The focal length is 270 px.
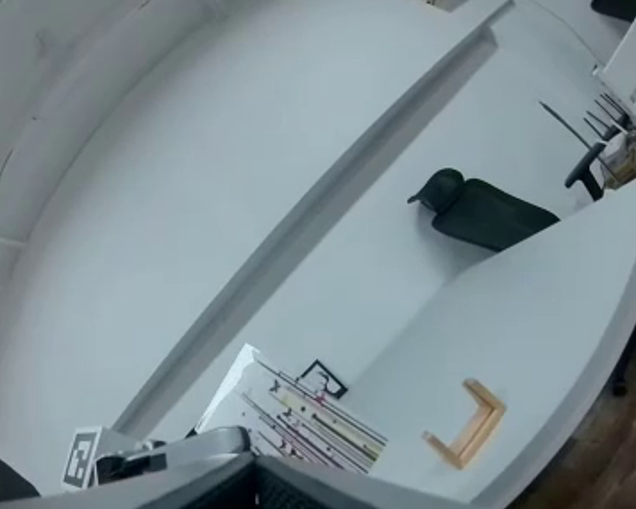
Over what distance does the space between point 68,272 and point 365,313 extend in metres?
1.664

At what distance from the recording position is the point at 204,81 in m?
1.420

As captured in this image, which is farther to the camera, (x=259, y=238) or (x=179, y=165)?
(x=179, y=165)

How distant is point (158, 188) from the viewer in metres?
1.263

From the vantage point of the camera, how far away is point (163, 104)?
1.411 metres

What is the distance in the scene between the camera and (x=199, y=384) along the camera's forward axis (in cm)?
110.4

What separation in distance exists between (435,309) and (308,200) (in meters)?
0.692

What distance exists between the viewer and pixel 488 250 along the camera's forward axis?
47.37 inches

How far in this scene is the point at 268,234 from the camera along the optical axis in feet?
3.756

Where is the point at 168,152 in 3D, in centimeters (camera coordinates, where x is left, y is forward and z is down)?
(75.6, 131.3, -57.5)

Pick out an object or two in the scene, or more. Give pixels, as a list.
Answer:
- holder (467,422)
- card (302,418)

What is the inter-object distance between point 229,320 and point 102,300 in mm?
715

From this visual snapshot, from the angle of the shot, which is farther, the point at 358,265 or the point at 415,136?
the point at 415,136

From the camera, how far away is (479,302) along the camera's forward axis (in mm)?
673

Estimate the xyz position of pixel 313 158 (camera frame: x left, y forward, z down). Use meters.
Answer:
(0.013, 1.220, -0.426)

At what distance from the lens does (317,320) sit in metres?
1.169

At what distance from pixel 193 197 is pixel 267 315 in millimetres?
664
